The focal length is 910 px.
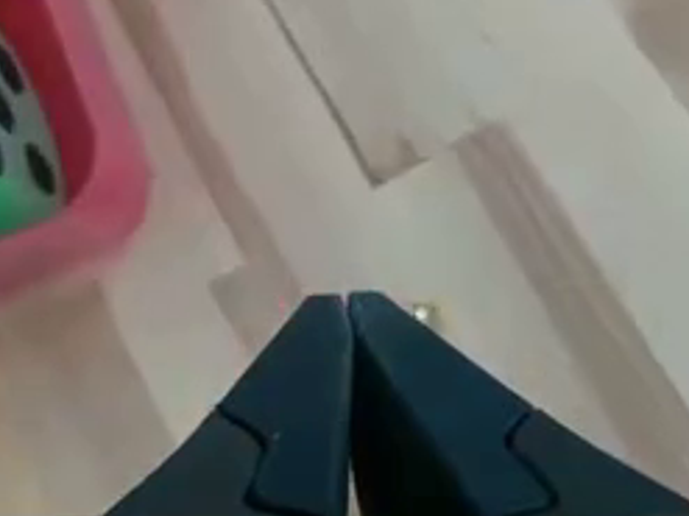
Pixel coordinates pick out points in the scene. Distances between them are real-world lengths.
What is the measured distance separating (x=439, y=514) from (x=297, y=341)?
0.027 m

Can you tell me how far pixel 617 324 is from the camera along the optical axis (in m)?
0.260

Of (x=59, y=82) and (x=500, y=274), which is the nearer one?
(x=500, y=274)

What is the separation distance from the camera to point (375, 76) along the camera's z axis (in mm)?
276

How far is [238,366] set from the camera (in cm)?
27.0

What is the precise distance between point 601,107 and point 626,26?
2.6 centimetres

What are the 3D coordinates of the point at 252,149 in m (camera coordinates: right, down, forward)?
(-0.029, -0.034, 0.277)

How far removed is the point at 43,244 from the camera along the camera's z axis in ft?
0.920

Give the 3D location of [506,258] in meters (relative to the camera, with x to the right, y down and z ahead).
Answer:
(0.046, 0.000, 0.265)

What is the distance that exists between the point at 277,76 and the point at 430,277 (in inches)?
3.06

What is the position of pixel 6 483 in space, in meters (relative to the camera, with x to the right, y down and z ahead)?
(-0.102, 0.068, 0.272)

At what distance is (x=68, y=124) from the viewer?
284 millimetres

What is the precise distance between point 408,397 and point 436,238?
0.629ft

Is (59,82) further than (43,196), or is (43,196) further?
(59,82)

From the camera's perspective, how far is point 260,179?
0.276 metres

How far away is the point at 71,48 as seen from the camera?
0.944ft

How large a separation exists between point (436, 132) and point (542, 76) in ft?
0.115

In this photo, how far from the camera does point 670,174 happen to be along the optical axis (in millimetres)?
263

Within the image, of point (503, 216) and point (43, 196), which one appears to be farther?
point (503, 216)

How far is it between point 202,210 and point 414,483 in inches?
8.23

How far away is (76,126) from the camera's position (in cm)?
28.4
